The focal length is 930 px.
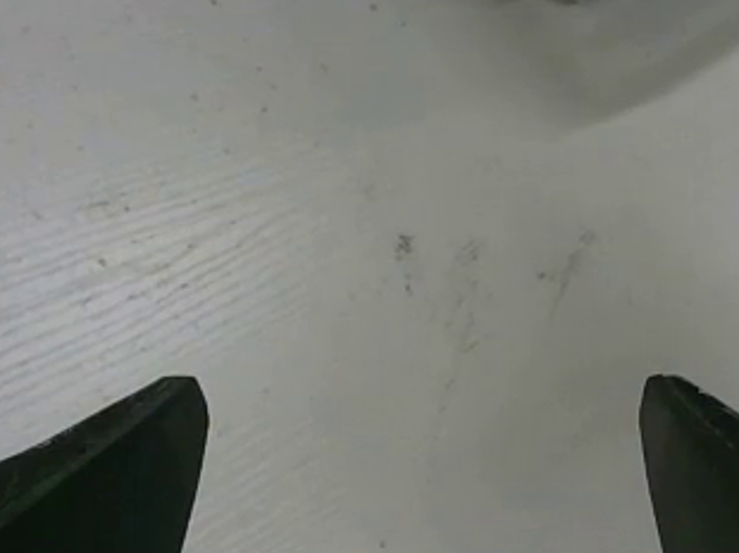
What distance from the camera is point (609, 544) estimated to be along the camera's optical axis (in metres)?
0.375

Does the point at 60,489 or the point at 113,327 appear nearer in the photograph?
the point at 60,489

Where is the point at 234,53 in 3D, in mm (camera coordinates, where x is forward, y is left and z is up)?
(365, 51, 86)

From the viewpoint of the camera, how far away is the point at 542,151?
424 millimetres

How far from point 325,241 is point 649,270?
16.8 cm

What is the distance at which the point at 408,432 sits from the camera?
0.349m

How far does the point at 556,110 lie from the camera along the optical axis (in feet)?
1.431

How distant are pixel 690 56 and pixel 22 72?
34.3cm

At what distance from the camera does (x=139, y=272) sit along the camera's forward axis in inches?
12.64

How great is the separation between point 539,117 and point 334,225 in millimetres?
127

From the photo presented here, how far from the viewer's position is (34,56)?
32.8cm

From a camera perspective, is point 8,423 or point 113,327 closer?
point 8,423

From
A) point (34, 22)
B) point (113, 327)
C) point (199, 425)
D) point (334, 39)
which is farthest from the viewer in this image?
point (334, 39)

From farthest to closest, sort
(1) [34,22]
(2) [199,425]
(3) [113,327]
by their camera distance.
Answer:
(1) [34,22] > (3) [113,327] > (2) [199,425]

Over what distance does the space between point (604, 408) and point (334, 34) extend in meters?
0.196

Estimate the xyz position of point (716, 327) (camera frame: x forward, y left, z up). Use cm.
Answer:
(44.2, -17.0, -2.5)

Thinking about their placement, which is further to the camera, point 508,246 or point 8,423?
point 508,246

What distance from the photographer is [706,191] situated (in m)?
0.470

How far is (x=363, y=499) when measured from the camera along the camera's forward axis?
0.332m

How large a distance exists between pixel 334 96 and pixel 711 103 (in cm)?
23.1

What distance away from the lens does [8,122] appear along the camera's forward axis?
0.317 m

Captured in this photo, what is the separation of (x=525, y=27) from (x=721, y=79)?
135 millimetres

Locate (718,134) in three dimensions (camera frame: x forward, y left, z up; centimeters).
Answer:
(48.8, -18.8, 7.7)
